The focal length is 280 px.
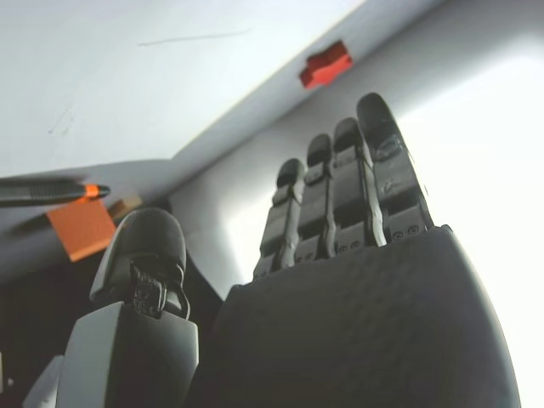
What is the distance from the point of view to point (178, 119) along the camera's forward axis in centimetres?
27.1

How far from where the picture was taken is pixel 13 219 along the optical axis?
0.987 feet

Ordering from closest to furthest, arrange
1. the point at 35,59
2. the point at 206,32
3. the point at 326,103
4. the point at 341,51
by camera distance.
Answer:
the point at 35,59
the point at 206,32
the point at 341,51
the point at 326,103

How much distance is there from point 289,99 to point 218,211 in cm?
28.1

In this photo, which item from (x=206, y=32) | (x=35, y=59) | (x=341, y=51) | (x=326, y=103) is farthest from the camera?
(x=326, y=103)

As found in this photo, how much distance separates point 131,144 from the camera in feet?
0.882

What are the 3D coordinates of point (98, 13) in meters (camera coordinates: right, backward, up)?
(-0.083, -0.118, 0.088)

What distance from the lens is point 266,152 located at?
519mm

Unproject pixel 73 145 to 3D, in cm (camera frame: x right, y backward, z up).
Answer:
(-16.7, -21.2, 5.5)

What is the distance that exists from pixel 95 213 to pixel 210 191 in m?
0.237

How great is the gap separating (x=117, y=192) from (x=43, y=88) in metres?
0.287

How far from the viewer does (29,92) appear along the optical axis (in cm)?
13.8

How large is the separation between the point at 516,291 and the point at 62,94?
55.5cm

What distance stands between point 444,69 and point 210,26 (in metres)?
0.356

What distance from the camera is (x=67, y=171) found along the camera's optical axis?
0.826ft

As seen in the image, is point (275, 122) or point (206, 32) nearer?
point (206, 32)

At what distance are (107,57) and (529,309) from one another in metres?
0.563

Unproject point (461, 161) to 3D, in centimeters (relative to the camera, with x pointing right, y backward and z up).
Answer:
(24.5, -40.3, 8.1)

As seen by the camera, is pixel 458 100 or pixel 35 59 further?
pixel 458 100

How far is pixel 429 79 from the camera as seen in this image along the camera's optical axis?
0.399 metres

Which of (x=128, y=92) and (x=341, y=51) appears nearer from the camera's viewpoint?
(x=128, y=92)

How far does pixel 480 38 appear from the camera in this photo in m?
0.367

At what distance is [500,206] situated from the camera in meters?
0.395
